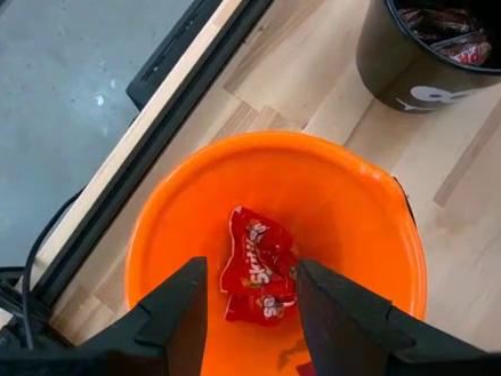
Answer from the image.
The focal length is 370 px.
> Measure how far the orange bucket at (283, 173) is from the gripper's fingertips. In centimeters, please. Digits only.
14.5
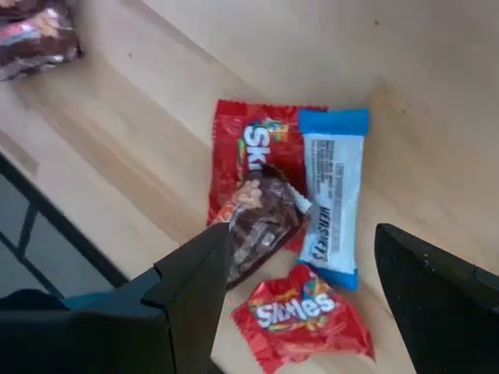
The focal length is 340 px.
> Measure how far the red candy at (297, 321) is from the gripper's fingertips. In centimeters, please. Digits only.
10.8
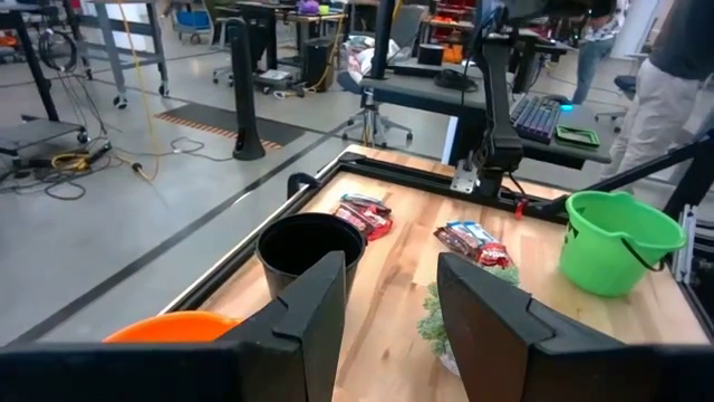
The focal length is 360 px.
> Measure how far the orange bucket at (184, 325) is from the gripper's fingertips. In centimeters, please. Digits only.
31.4
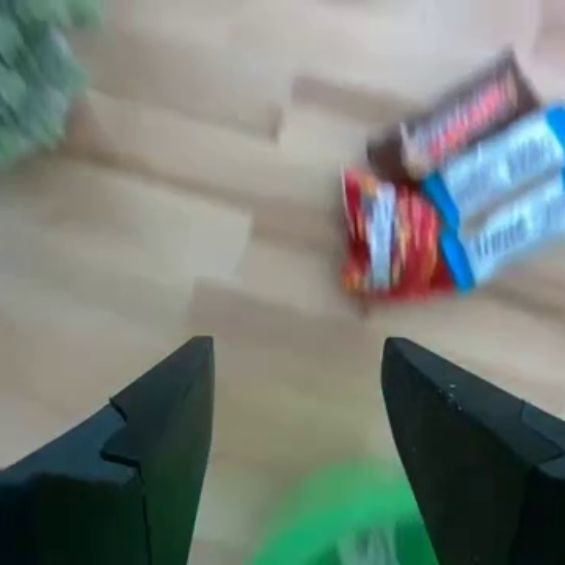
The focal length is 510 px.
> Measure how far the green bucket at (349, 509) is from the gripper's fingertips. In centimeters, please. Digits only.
19.4
